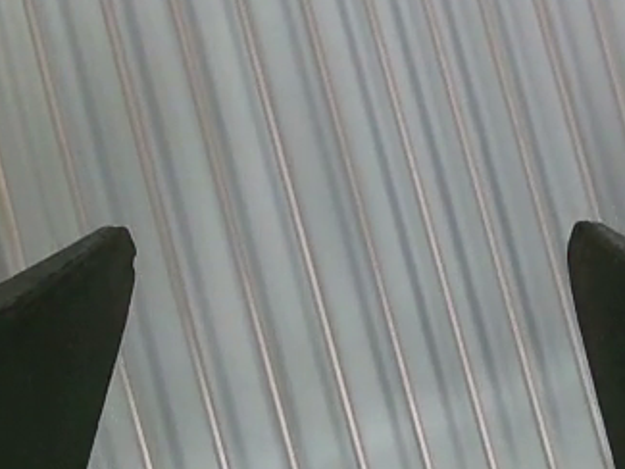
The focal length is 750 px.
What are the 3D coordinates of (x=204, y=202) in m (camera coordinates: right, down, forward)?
(-0.043, -0.013, 0.310)

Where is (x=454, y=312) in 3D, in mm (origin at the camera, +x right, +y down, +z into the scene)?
(62, 33, 328)

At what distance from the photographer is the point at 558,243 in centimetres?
33.8

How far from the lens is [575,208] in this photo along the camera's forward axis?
33.9 centimetres

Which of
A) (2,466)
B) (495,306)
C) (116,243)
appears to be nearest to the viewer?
(2,466)

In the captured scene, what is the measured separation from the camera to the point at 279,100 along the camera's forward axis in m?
0.314

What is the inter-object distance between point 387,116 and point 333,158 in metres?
0.030

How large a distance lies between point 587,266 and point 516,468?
0.225 m

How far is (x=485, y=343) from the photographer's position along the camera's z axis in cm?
33.3

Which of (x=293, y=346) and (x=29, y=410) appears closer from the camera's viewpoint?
(x=29, y=410)

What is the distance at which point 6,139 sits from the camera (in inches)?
11.65

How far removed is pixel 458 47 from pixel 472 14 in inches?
0.66

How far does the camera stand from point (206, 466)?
1.027 ft

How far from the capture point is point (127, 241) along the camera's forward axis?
154mm

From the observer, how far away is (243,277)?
1.028 ft

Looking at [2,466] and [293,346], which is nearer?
[2,466]

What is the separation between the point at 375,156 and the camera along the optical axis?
0.322 metres

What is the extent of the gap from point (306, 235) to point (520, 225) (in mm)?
97

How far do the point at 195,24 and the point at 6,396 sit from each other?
0.232 meters

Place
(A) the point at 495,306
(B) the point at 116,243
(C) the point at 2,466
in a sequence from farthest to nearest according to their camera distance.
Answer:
1. (A) the point at 495,306
2. (B) the point at 116,243
3. (C) the point at 2,466

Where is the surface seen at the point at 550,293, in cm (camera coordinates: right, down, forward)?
(10.8, 2.6, 33.8)

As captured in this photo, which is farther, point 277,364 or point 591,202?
point 591,202

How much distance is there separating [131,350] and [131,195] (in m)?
0.061
